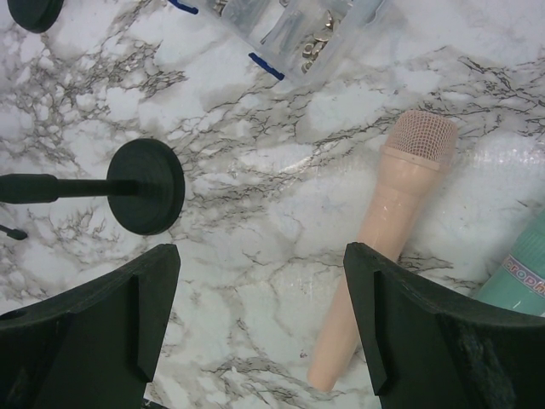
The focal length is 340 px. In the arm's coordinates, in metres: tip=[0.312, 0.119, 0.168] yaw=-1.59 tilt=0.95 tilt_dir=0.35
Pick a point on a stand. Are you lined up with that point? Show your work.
Stand: pixel (142, 187)
Going straight down, the gripper lands at: (348, 226)
Offset right in the image ≈ -0.220 m
Offset up in the image ≈ 0.040 m
Image right, in the arm's axes = (cos(yaw), sin(yaw)) = (cos(-1.59), sin(-1.59)) = (-0.019, -1.000)
Image up, in the arm's axes = (-sin(yaw), cos(yaw)) = (1.000, -0.019)
Move = offset right × image right + offset up × image up = -0.220 × (-0.019, -1.000) + 0.040 × (1.000, -0.019) = (0.044, 0.219) m
New position = tip + move = (0.312, 0.119) + (0.044, 0.219) = (0.356, 0.338) m
Distance to move = √(0.044² + 0.219²) = 0.223 m
Lined up (within 0.02 m)? 0.223 ≥ 0.02, so no
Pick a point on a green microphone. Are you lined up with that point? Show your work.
Green microphone: pixel (515, 289)
Going straight down, the gripper lands at: (348, 226)
Offset right in the image ≈ 0.115 m
Offset up in the image ≈ -0.035 m
Image right, in the arm's axes = (cos(yaw), sin(yaw)) = (cos(-1.59), sin(-1.59)) = (-0.019, -1.000)
Image up, in the arm's axes = (-sin(yaw), cos(yaw)) = (1.000, -0.019)
Move = offset right × image right + offset up × image up = 0.115 × (-0.019, -1.000) + (-0.035) × (1.000, -0.019) = (-0.037, -0.114) m
New position = tip + move = (0.312, 0.119) + (-0.037, -0.114) = (0.275, 0.005) m
Distance to move = √((-0.037)² + (-0.114)²) = 0.120 m
Lined up (within 0.02 m)? 0.120 ≥ 0.02, so no
